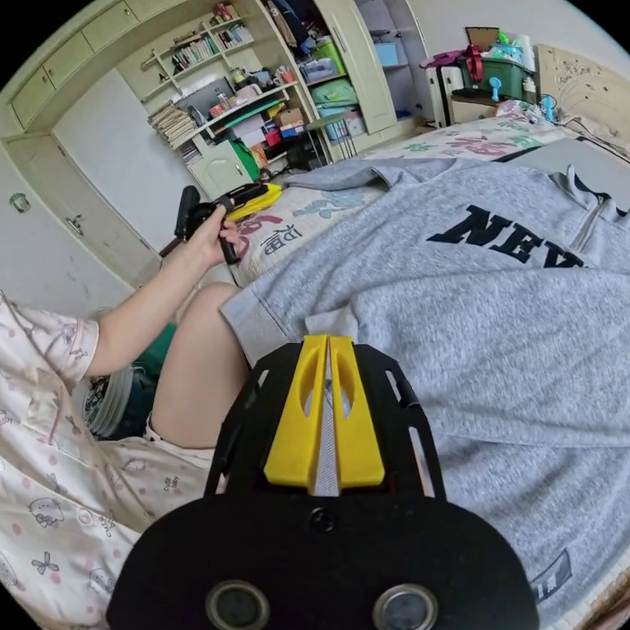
What's the distance from my viewpoint to the spot at [348, 142]?

approximately 8.5 feet

Distance from camera: which is greater, the spot at [146, 207] or the spot at [474, 365]?

the spot at [146, 207]

Which is farther away in this picture, the spot at [492, 421] or the spot at [452, 389]?

the spot at [452, 389]

